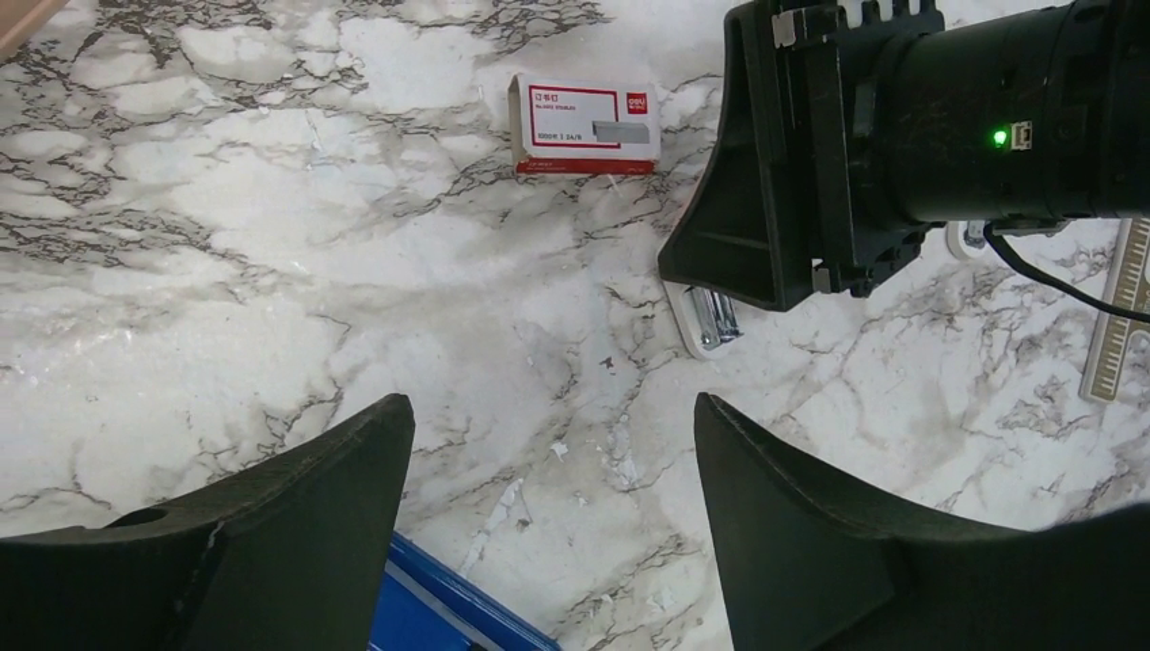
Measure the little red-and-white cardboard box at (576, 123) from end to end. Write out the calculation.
Physical span: about 7.0 cm
Endpoints: (510, 123), (657, 125)
Span in the image = sqrt((657 - 510)^2 + (125 - 123)^2) = 147 px
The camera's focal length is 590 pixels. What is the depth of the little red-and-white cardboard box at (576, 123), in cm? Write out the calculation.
Depth = focal length * physical span / span in the image = 590 * 7.0 / 147 = 28.1 cm
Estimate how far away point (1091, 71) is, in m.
0.138
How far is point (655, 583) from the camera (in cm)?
29.0
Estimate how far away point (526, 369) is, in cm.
27.1
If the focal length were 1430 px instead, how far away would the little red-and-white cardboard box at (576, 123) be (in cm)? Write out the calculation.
Depth = focal length * physical span / span in the image = 1430 * 7.0 / 147 = 68.1 cm
